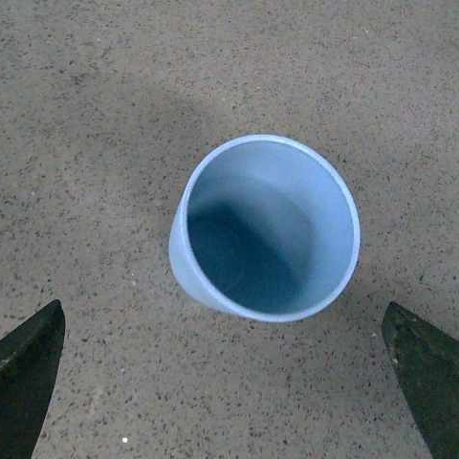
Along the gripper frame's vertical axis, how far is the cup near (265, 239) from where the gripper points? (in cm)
It's 4.8 cm down in the gripper's frame.
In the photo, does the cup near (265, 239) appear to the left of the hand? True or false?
False
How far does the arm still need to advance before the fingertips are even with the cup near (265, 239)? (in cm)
Around 12.0 cm forward.
